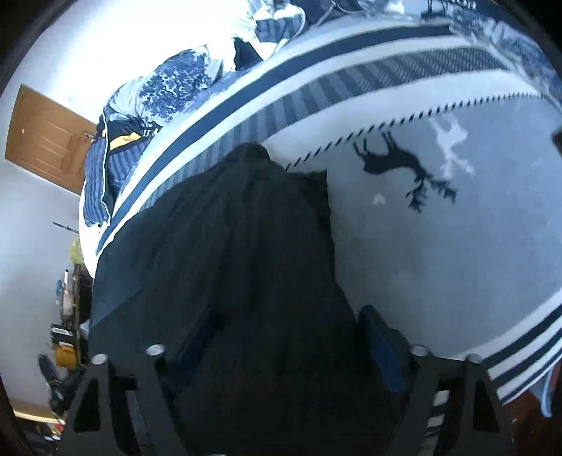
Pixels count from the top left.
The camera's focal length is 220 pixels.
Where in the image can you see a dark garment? (267, 267)
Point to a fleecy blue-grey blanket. (439, 253)
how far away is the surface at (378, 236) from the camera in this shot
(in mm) 169
